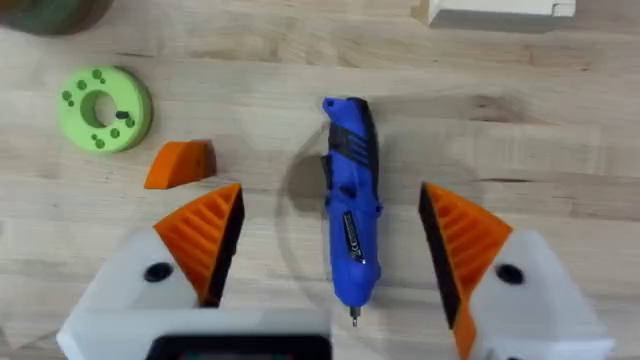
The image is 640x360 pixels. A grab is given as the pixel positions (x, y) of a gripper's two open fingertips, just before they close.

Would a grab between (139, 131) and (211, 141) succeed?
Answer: No

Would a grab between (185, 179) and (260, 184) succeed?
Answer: No

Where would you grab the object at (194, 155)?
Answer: [[166, 126], [186, 202]]

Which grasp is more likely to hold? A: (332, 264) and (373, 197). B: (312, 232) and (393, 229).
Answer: B

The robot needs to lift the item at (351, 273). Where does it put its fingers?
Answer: [[314, 202], [390, 197]]

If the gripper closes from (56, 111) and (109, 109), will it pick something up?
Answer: Yes

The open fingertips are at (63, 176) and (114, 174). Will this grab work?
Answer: No

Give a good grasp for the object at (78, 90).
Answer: [[106, 161], [109, 114]]

